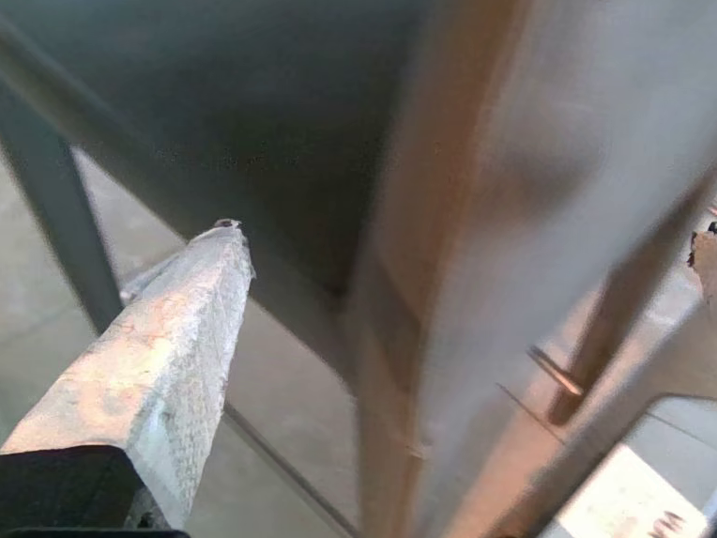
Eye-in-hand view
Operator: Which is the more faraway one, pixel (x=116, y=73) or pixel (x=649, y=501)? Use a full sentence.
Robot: Between pixel (x=116, y=73) and pixel (x=649, y=501), the more distant from the lens is pixel (x=649, y=501).
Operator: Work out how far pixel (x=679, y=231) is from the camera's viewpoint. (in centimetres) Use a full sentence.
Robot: The estimated depth of pixel (x=679, y=231) from the camera is 45.2 cm.
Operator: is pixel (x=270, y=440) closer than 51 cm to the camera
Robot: no
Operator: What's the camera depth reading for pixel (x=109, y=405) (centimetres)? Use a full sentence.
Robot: From the look of it, pixel (x=109, y=405) is 8.7 cm from the camera.
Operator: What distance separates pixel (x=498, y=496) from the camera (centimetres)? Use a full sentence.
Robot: Measured from the camera, pixel (x=498, y=496) is 74.0 cm away.
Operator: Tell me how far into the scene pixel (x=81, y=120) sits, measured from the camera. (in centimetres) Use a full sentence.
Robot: The camera depth at pixel (x=81, y=120) is 30.2 cm.
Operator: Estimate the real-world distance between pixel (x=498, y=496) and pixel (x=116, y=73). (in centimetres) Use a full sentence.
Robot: The segment joining pixel (x=498, y=496) and pixel (x=116, y=73) has a length of 64.1 cm.
